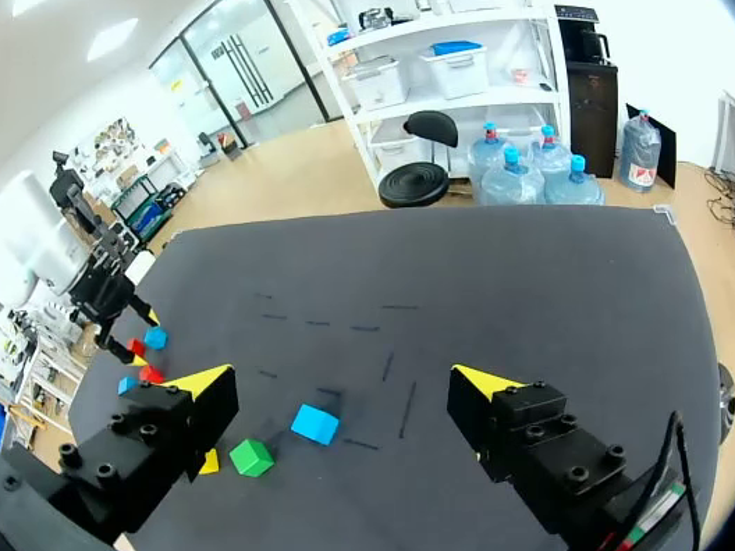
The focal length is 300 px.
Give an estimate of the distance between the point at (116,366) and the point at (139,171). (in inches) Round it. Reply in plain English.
The point at (116,366) and the point at (139,171) are 171 inches apart.
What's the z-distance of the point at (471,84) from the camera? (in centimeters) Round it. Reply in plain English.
Along the camera's viewing axis, the point at (471,84) is 107 centimeters out.
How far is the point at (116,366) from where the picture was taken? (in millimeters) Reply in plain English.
From where the picture was taken, the point at (116,366) is about 480 millimeters away.
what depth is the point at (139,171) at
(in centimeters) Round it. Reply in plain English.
From the viewpoint of this photo, the point at (139,171) is 326 centimeters away.
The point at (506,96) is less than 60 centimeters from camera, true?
Nope
